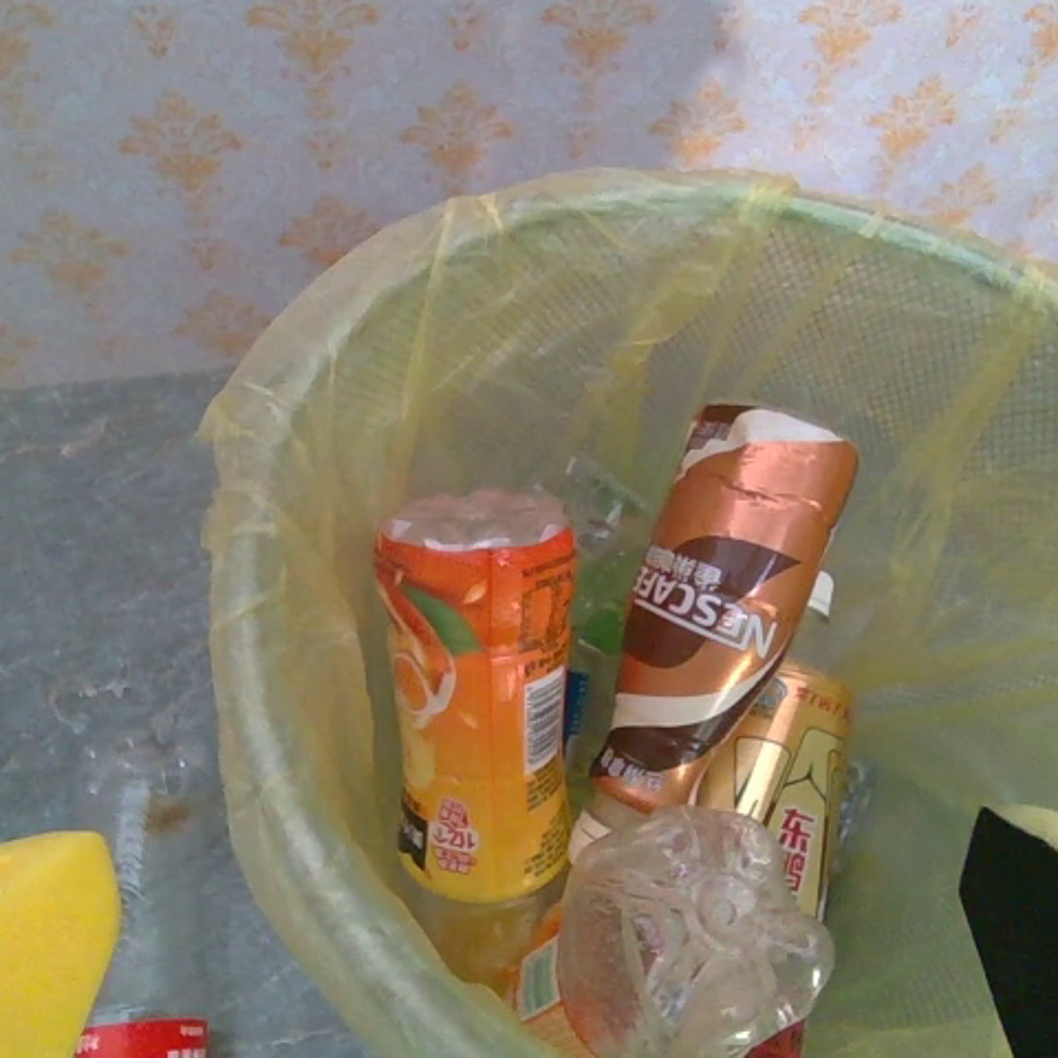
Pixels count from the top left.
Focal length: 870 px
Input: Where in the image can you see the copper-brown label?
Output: (x=730, y=591)
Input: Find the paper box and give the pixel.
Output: not in the image
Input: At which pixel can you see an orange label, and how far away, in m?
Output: (x=479, y=688), 0.26 meters
